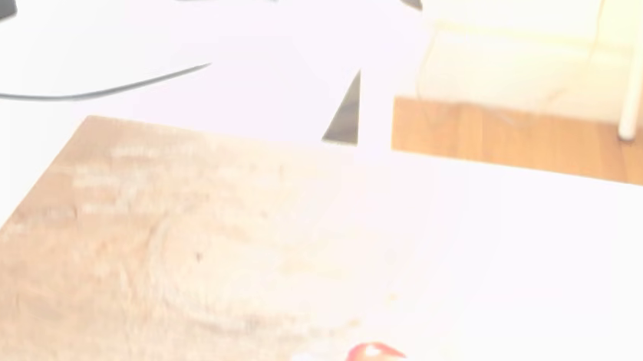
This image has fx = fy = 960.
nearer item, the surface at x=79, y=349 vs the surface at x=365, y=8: the surface at x=79, y=349
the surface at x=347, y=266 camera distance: 0.449 m
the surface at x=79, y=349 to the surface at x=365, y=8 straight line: 0.375 m
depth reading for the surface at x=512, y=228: 0.476 m
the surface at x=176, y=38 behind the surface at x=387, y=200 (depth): 0.148 m
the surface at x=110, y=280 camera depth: 0.437 m
